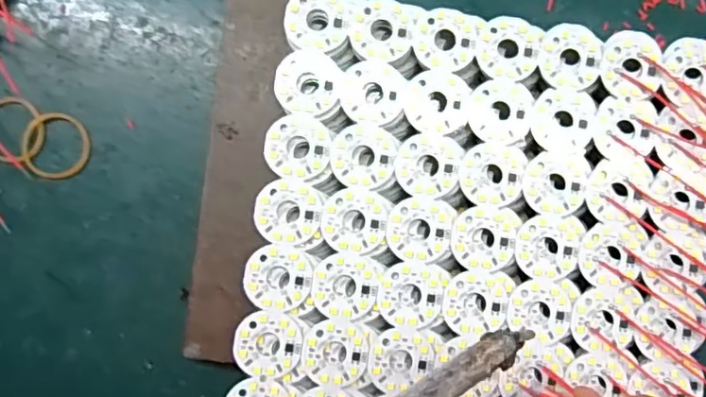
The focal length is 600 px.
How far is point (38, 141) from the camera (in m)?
0.294
